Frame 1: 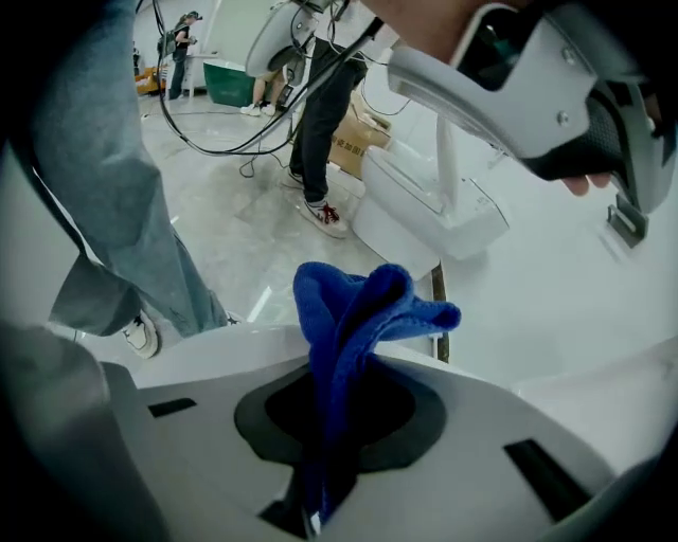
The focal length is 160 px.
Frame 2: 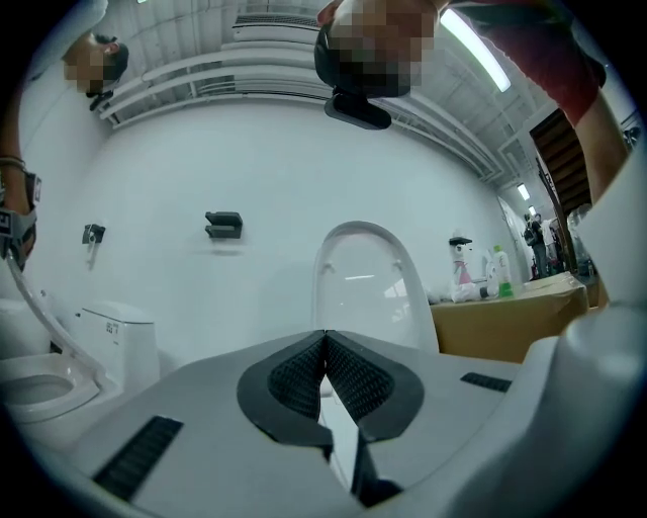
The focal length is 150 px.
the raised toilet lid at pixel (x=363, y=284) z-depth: 512 mm
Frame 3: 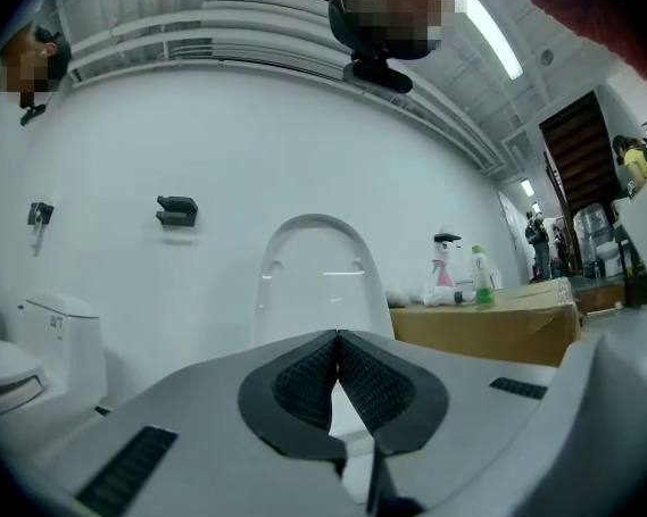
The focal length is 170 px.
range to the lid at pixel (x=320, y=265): 563 mm
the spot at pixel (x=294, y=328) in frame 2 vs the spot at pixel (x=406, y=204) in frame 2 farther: the spot at pixel (x=406, y=204) in frame 2
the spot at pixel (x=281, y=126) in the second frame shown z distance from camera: 1059 mm
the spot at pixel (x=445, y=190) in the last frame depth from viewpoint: 1535 mm
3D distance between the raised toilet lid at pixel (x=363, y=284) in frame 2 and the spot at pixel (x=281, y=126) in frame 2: 1437 mm
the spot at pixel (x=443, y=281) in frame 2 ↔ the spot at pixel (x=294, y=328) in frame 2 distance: 1142 mm
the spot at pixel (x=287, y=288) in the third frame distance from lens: 514 mm
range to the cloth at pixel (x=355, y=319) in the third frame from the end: 93 mm
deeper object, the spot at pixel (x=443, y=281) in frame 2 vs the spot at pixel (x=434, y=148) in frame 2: the spot at pixel (x=434, y=148) in frame 2
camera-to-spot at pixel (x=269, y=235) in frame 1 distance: 675 mm
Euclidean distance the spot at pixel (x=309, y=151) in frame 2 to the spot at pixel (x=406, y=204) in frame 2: 884 mm
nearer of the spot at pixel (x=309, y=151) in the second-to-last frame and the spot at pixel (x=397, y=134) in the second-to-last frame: the spot at pixel (x=309, y=151) in the second-to-last frame
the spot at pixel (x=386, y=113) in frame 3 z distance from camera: 1519 mm
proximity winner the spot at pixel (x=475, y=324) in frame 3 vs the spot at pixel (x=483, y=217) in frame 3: the spot at pixel (x=475, y=324) in frame 3
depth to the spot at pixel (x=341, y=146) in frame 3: 1130 mm
